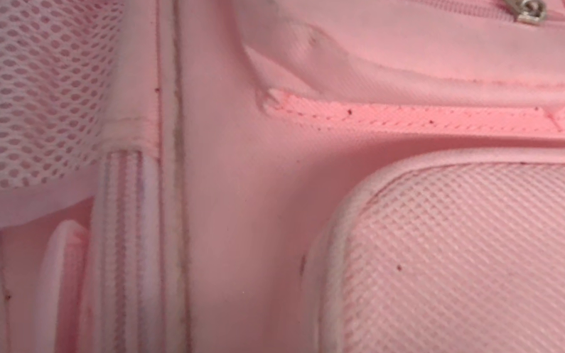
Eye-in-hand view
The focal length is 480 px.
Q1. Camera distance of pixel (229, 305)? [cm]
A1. 10.5

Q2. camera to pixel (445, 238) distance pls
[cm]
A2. 10.2

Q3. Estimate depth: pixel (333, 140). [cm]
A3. 12.2

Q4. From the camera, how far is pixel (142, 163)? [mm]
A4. 114

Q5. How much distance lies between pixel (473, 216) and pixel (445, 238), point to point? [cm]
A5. 0.9

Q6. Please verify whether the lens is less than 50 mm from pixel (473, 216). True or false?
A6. False.

